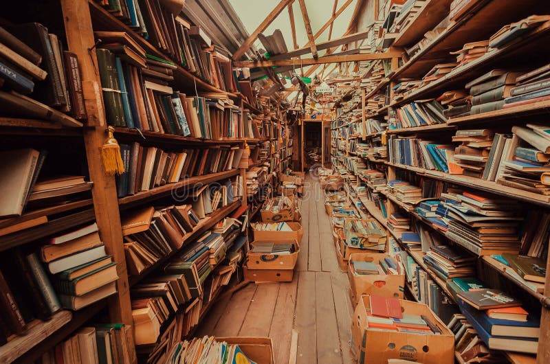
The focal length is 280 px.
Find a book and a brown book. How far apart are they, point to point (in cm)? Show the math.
Book: at (488, 299), depth ≈ 90.1 cm
Brown book: at (75, 85), depth ≈ 70.6 cm
Difference in the image plane ≈ 135.6 cm
Depth difference = 90.1 − 70.6 = 19.5 cm
Distance = √(difference in the image plane² + depth difference²) = √(135.6² + 19.5²) = 137.0 cm
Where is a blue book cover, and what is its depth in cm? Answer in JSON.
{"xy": [124, 94], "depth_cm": 84.5}
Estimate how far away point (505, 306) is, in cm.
86.3
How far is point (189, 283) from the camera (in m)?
1.097
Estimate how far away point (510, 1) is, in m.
0.865
